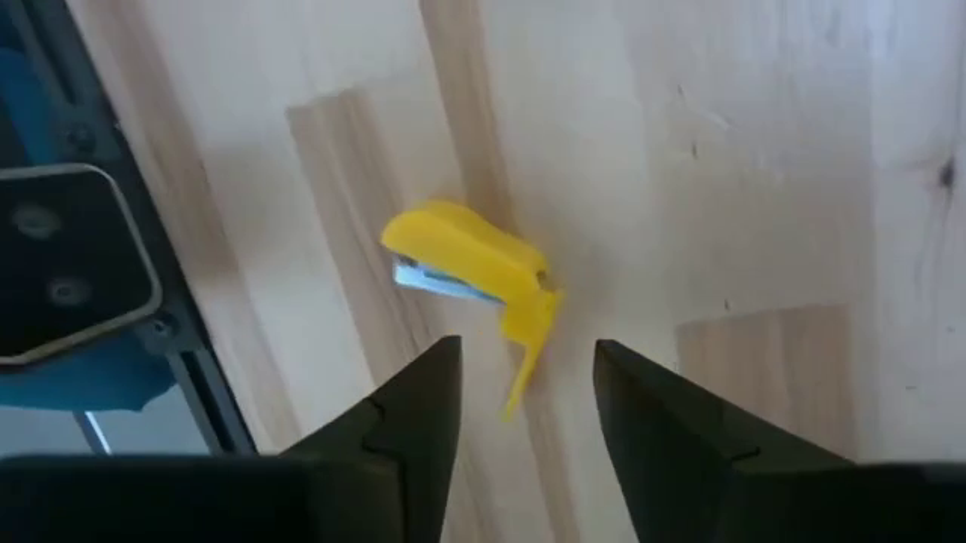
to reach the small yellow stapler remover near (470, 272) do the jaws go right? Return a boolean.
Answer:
false
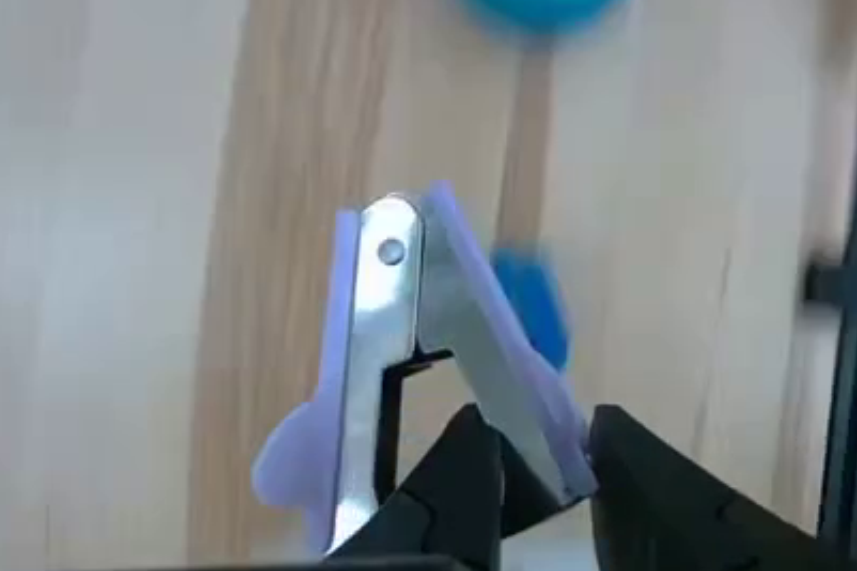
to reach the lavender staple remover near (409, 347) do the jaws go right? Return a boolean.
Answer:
false
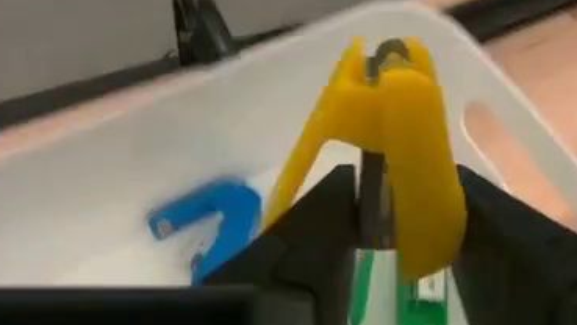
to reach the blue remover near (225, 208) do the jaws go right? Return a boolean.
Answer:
false
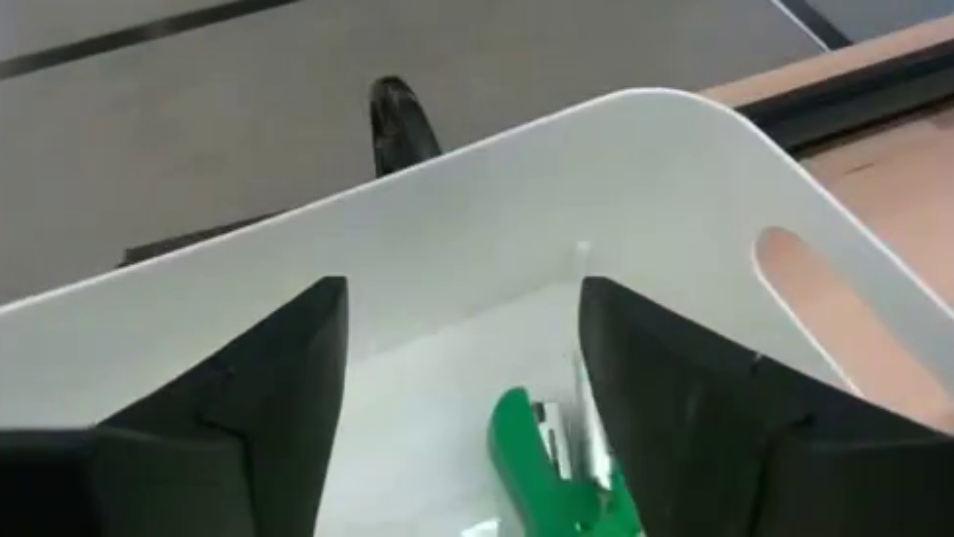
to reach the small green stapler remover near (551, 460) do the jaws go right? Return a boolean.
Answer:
true
